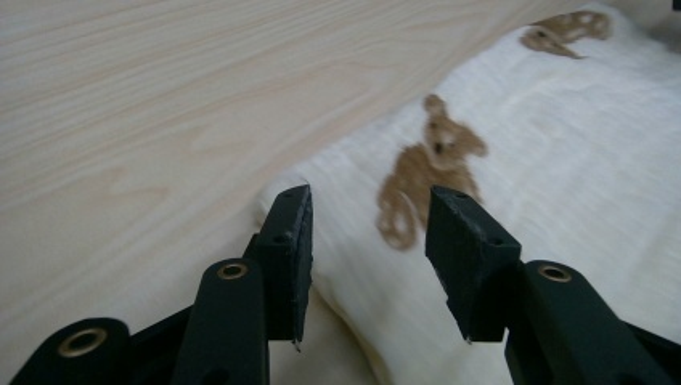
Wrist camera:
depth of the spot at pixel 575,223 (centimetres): 15.2
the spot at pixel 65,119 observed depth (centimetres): 15.8
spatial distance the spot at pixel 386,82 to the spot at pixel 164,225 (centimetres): 13.1
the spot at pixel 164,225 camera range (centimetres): 13.5
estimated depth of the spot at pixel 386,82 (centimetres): 19.1
